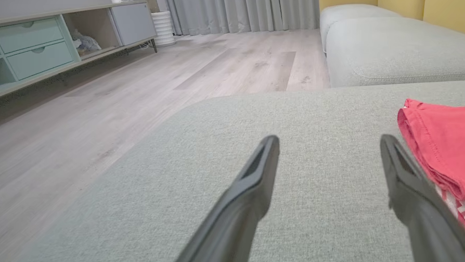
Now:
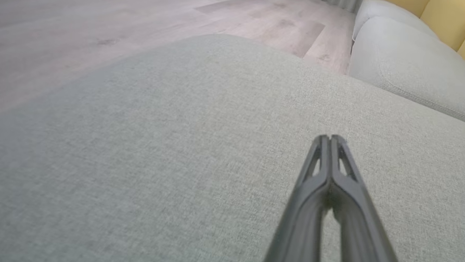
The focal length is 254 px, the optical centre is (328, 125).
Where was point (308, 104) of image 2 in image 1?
[284, 132]
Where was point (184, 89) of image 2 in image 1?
[169, 166]
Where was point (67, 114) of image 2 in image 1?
[76, 230]
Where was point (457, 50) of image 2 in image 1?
[422, 18]
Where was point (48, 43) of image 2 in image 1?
[58, 176]
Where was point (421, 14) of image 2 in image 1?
[376, 2]
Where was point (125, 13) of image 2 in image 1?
[115, 121]
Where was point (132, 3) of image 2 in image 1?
[119, 109]
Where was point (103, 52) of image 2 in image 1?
[108, 163]
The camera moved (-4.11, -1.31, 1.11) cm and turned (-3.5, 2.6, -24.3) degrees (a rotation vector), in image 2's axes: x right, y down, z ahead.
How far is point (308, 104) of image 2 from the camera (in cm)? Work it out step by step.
Same point in image 1: (284, 132)
Lens distortion: small
With the camera's turn undone = (284, 132) rotated by (3.5, -2.6, 24.3) degrees = (277, 96)
Disparity in x = 277 - 308 = -31 px
Pixels from centre = 277 - 328 = -51 px
Depth = (focal length * move right - pixels from centre * move ahead) / disparity = (254 * (-4.11) - (-51) * 1.11) / (-31) = (-1043.94 - (-56.61)) / (-31) = -987.33 / (-31) = 31.8 cm
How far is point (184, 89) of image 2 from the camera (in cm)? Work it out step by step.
Same point in image 1: (169, 166)
Lens distortion: small
With the camera's turn undone = (169, 166) rotated by (3.5, -2.6, 24.3) degrees = (153, 78)
Disparity in x = 153 - 184 = -31 px
Pixels from centre = 153 - 328 = -175 px
Depth = (focal length * move right - pixels from centre * move ahead) / disparity = (254 * (-4.11) - (-175) * 1.11) / (-31) = (-1043.94 - (-194.25)) / (-31) = -849.69 / (-31) = 27.4 cm
